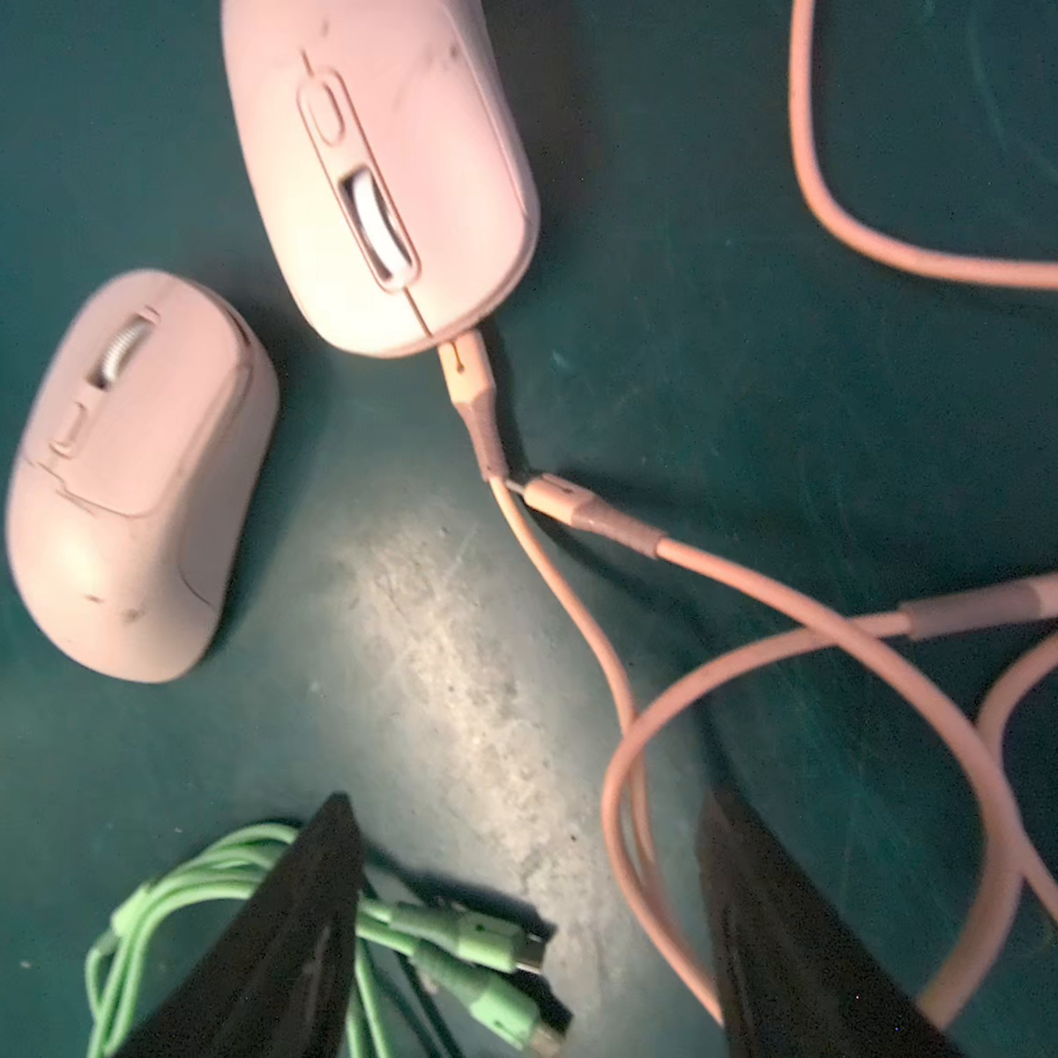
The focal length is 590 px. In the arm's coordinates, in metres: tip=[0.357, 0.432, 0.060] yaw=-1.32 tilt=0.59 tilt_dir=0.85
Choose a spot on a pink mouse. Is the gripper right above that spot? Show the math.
Pink mouse: pixel (383, 173)
Where the gripper would land: (584, 740)
Error right in the image ≈ -0.028 m
Error up in the image ≈ 0.106 m
Image right, in the arm's axes = (cos(yaw), sin(yaw)) = (cos(-1.32), sin(-1.32)) = (0.248, -0.969)
Image up, in the arm's axes = (-sin(yaw), cos(yaw)) = (0.969, 0.248)
Move = error right × image right + error up × image up = -0.028 × (0.248, -0.969) + 0.106 × (0.969, 0.248) = (0.096, 0.053) m
Goal = tip + move = (0.357, 0.432) + (0.096, 0.053) = (0.453, 0.485) m
Distance to move = √(0.096² + 0.053²) = 0.110 m
Lined up (within 0.02 m)? 0.110 ≥ 0.02, so no
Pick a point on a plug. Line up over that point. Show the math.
Plug: pixel (465, 374)
Where the gripper would land: (584, 740)
Error right in the image ≈ -0.025 m
Error up in the image ≈ 0.078 m
Image right, in the arm's axes = (cos(yaw), sin(yaw)) = (cos(-1.32), sin(-1.32)) = (0.248, -0.969)
Image up, in the arm's axes = (-sin(yaw), cos(yaw)) = (0.969, 0.248)
Move = error right × image right + error up × image up = -0.025 × (0.248, -0.969) + 0.078 × (0.969, 0.248) = (0.069, 0.044) m
Goal = tip + move = (0.357, 0.432) + (0.069, 0.044) = (0.426, 0.476) m
Distance to move = √(0.069² + 0.044²) = 0.082 m
Lined up before the move (within 0.02 m)? 0.082 ≥ 0.02, so no
